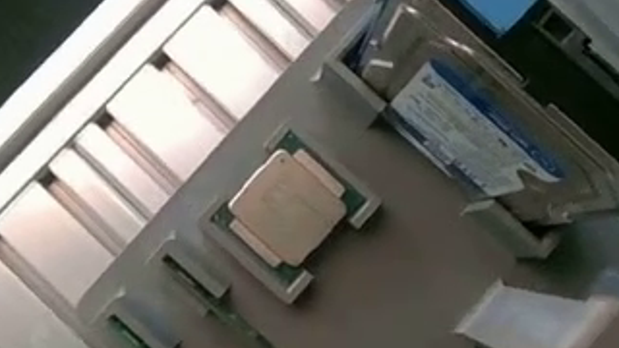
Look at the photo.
Q: If sunlight bounced off a mirror at the blue-labelled hard drive near (484, 130) and landed on the square silver processor chip near (289, 203), which way in the frame would the reflected light travel, left or right?
A. left
B. right
A: A
Q: If the photo is cropped starting at the lower edge, would the square silver processor chip near (289, 203) be removed before the blue-labelled hard drive near (484, 130)?
A. no
B. yes
A: B
Q: Tearing strips off a print of this image starting at its top, which of the square silver processor chip near (289, 203) or the blue-labelled hard drive near (484, 130) is torn away first?
A. the blue-labelled hard drive
B. the square silver processor chip
A: A
Q: Where should a robot be, right or left of the blue-labelled hard drive near (484, 130), to push it away from the side edge of the picture it's nearest?
A. left
B. right
A: B
